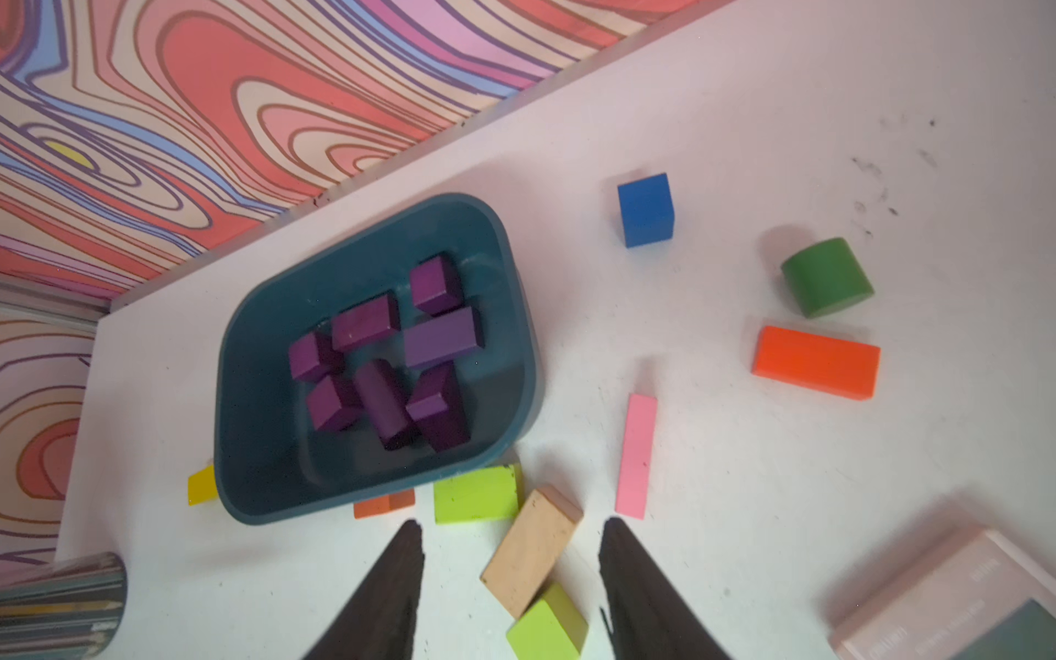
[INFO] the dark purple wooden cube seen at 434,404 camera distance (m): 0.255
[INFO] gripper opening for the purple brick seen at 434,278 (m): 0.037
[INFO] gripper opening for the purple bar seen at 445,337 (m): 0.033
